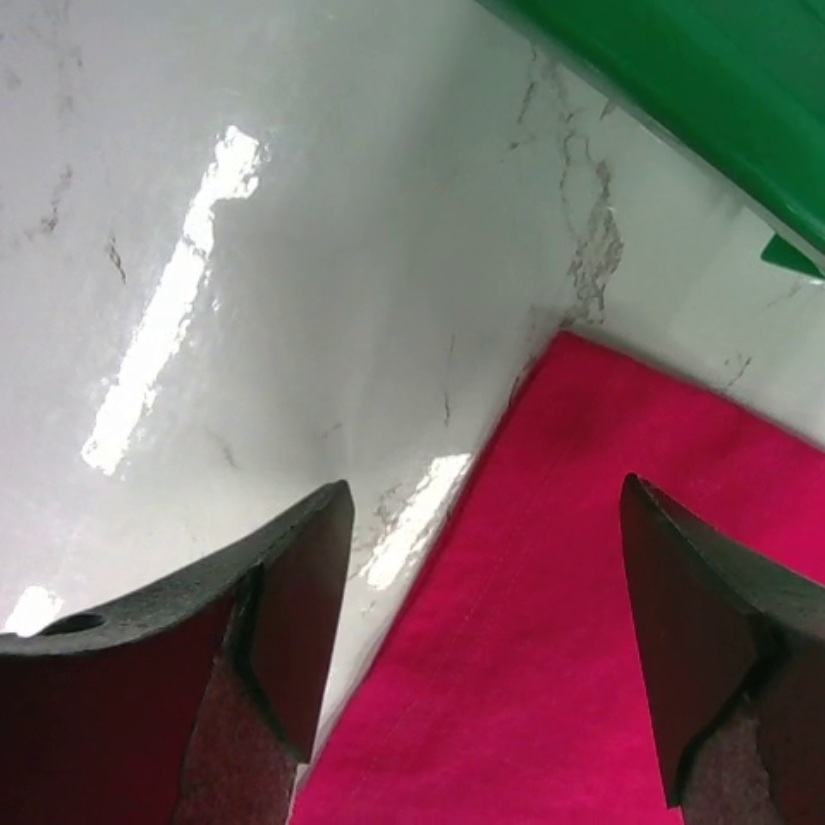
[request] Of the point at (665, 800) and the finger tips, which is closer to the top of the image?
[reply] the finger tips
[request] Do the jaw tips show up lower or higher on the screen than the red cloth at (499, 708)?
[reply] higher
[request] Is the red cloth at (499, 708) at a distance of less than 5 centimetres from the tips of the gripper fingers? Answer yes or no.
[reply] no
